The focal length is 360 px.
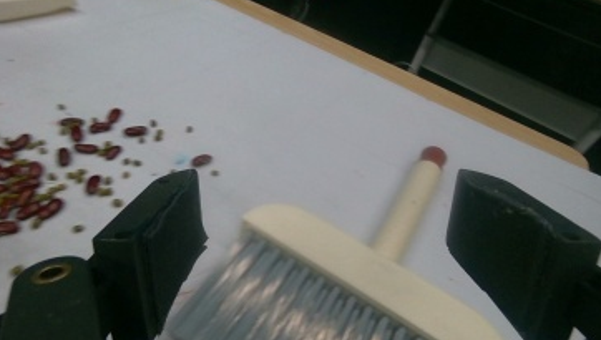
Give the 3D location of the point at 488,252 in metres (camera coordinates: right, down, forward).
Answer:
(0.044, 0.019, 0.084)

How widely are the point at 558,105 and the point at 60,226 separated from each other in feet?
5.776

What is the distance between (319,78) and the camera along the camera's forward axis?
40.1cm

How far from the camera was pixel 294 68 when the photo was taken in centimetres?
40.4

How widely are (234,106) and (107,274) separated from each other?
0.272 m

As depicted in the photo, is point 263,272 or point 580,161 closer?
point 263,272

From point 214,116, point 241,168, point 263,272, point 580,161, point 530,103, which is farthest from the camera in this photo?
point 530,103

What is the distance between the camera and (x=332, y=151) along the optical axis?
0.310 m

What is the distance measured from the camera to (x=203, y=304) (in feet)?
0.590

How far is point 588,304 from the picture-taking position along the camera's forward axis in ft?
0.212

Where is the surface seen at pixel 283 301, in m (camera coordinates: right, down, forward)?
(-0.009, 0.068, 0.184)

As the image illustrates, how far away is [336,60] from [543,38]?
4.360 ft

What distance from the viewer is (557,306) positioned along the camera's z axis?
0.069 m

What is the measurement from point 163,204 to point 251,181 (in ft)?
0.608

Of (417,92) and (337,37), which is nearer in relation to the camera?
(417,92)

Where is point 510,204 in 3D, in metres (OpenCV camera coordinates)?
(0.046, 0.008, 0.078)

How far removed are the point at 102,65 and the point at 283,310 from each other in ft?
0.911

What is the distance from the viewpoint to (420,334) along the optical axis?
7.08 inches

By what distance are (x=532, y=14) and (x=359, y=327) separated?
1.583 metres

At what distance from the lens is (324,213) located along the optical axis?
0.840 feet

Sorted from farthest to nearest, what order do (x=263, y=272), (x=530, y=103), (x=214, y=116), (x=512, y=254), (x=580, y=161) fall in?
(x=530, y=103)
(x=580, y=161)
(x=214, y=116)
(x=263, y=272)
(x=512, y=254)

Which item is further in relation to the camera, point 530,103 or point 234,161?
point 530,103

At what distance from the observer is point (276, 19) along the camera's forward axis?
21.63 inches
